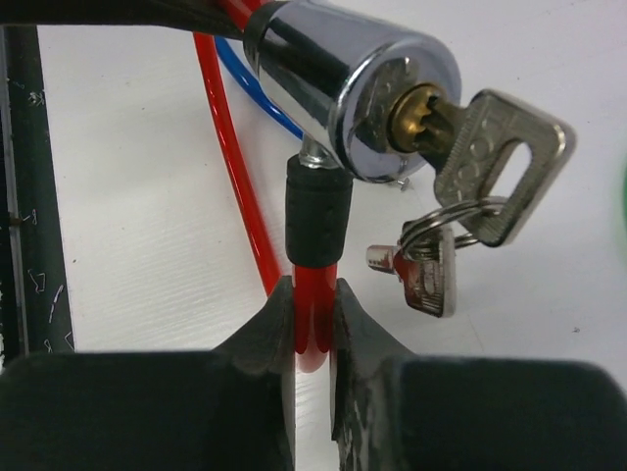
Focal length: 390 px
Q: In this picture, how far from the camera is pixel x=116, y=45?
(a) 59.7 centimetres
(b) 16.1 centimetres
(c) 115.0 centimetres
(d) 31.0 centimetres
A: d
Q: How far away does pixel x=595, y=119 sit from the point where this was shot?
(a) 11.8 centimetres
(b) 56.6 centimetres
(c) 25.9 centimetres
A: c
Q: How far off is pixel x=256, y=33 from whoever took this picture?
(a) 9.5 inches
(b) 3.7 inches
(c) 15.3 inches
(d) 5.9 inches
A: b
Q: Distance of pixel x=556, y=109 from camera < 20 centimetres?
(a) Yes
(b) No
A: b
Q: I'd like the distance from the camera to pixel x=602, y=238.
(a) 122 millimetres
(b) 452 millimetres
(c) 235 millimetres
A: c
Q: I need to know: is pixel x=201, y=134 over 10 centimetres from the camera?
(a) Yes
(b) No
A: a
